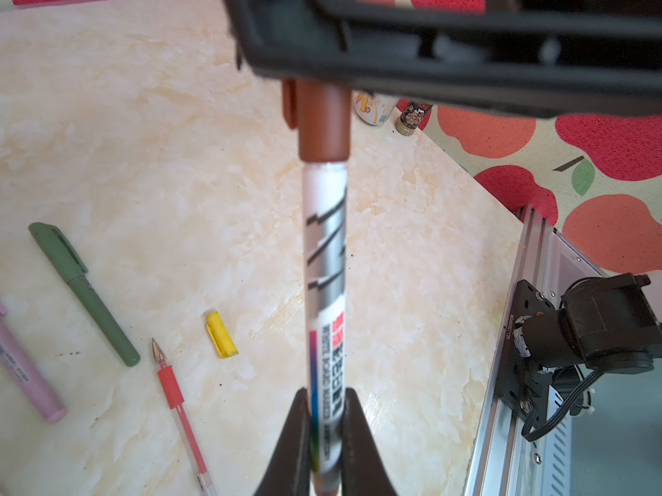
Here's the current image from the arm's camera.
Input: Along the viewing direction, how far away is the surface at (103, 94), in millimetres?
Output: around 313 millimetres
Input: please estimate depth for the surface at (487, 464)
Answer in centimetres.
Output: around 30.7 centimetres
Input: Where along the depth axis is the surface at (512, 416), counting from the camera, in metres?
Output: around 0.346 metres
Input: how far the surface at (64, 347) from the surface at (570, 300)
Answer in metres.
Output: around 0.502 metres
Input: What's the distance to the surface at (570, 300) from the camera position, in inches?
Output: around 13.2 inches
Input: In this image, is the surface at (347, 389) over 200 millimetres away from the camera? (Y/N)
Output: N
